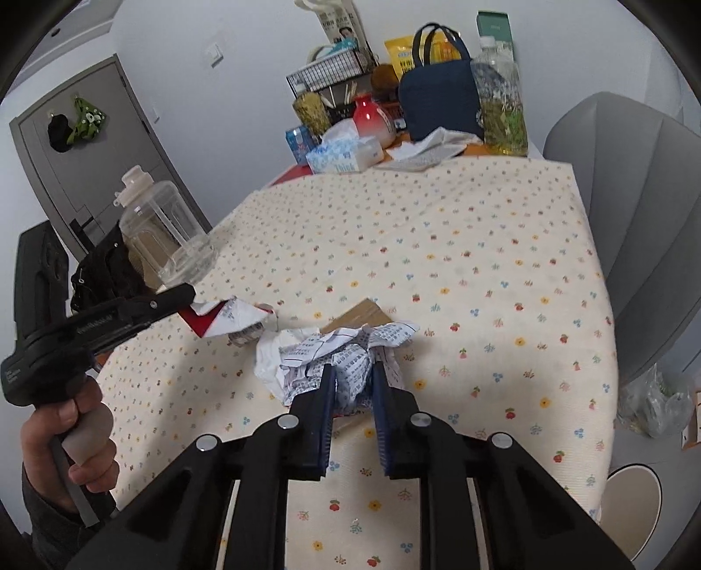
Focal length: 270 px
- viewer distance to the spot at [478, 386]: 16 cm
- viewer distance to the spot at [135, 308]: 14 cm
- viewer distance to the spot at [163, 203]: 32 cm
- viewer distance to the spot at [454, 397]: 16 cm
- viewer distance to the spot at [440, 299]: 22 cm
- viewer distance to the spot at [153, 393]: 26 cm
